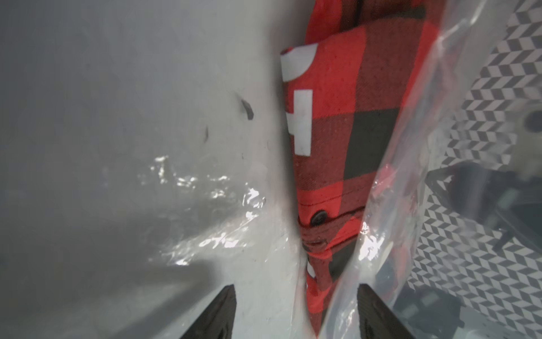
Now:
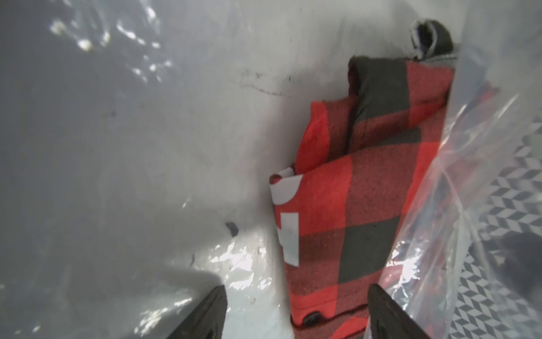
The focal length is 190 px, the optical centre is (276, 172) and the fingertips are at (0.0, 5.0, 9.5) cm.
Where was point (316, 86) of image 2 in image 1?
out of view
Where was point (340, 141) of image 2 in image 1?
[350, 14]
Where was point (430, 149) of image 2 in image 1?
[430, 31]
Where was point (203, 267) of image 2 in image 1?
[217, 148]
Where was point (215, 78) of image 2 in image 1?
out of view
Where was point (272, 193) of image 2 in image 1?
[283, 69]
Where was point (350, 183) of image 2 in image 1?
[363, 57]
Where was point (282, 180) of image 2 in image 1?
[295, 49]
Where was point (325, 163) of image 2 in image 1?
[339, 32]
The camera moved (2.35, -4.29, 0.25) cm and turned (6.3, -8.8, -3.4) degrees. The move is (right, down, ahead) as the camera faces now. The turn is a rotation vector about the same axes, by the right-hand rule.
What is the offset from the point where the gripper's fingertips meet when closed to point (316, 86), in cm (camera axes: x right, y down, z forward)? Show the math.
In image 1: out of view, so can't triangulate
Estimated depth ~ 10.7 cm
Right of the camera ~ 2.2 cm
Down from the camera ~ -4.6 cm
Offset = (right, down, depth) - fingertips = (2.2, -4.6, 10.7) - (0.0, 5.0, 9.5) = (2.2, -9.6, 1.2) cm
Would closing now pinch that exact spot? no
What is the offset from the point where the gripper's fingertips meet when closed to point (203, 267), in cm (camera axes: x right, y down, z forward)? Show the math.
In image 1: (217, 148)
Lens distortion: small
With the camera's turn undone = (217, 148) rotated by (-6.3, 8.8, 3.4) degrees = (249, 167)
Disparity in y = 167 - 267 = -100 px
Pixels from centre = 167 - 172 = -5 px
Depth = (focal length * move down - pixels from centre * move ahead) / disparity = (190 * (-4.29) - (-5) * 0.25) / (-100) = (-815.1 - (-1.25)) / (-100) = -813.85 / (-100) = 8.1 cm
Right of the camera ~ -3.2 cm
Down from the camera ~ 3.8 cm
Offset = (right, down, depth) - fingertips = (-3.2, 3.8, 8.1) - (0.0, 5.0, 9.5) = (-3.2, -1.2, -1.4) cm
Would closing now pinch that exact spot? maybe
